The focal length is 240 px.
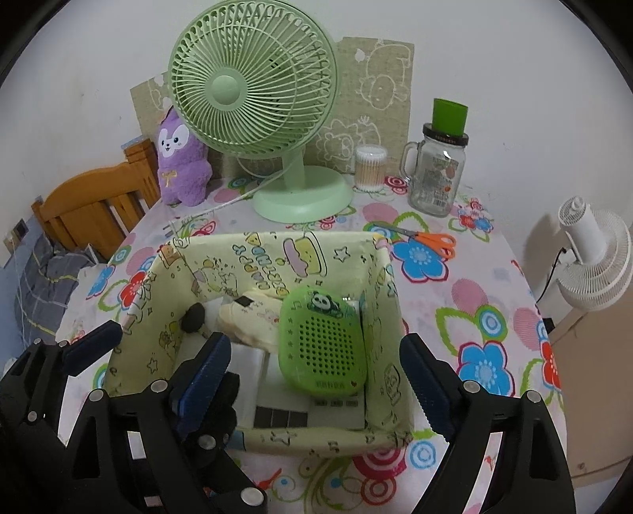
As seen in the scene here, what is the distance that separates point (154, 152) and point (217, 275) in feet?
1.511

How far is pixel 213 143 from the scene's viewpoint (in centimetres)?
26.4

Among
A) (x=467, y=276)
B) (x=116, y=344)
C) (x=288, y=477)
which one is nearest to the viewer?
(x=116, y=344)

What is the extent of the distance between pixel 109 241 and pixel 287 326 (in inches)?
35.09

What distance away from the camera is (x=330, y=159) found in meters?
0.458

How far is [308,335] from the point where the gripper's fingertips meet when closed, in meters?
0.044

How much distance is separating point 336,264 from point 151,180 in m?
0.528

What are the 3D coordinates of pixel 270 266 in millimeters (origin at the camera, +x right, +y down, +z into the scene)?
(-39, -4, 213)

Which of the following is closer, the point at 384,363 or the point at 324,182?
the point at 384,363

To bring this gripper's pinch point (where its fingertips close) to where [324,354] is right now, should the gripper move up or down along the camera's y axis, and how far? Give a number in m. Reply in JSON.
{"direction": "down", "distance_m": 0.023}

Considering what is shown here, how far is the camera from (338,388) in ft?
0.507

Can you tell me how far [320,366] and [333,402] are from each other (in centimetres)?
3.5

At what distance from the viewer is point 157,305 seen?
0.577 feet

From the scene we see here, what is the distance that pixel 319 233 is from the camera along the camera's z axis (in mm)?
190

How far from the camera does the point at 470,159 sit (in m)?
0.400

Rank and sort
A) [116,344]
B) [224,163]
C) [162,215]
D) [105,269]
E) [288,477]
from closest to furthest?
[116,344] → [288,477] → [105,269] → [162,215] → [224,163]

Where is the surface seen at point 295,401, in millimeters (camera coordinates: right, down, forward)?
(-14, 95, 159)

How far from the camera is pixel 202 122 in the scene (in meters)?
0.227

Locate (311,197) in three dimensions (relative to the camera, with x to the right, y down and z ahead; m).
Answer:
(-0.004, -0.116, 0.370)

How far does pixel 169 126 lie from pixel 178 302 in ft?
1.231

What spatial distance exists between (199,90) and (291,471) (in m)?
0.382

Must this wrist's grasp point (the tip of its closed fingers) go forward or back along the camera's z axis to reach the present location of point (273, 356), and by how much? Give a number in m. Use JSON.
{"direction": "forward", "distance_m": 0.035}

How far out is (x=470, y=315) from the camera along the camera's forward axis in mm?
236

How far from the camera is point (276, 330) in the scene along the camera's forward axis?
0.600ft

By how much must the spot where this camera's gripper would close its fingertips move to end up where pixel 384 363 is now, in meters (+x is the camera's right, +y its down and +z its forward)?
(0.040, 0.019, 0.005)

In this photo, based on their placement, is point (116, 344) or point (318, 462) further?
point (318, 462)

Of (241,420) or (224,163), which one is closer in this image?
(241,420)
